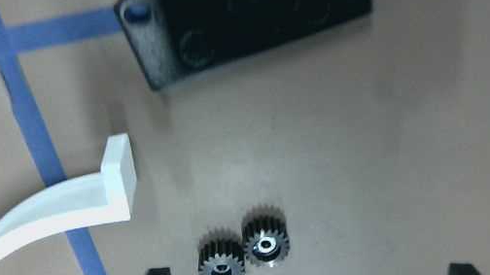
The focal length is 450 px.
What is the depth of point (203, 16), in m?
0.16
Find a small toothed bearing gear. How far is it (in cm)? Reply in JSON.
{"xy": [265, 238], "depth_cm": 20.4}
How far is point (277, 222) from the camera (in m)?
0.21
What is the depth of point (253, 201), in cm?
20.3
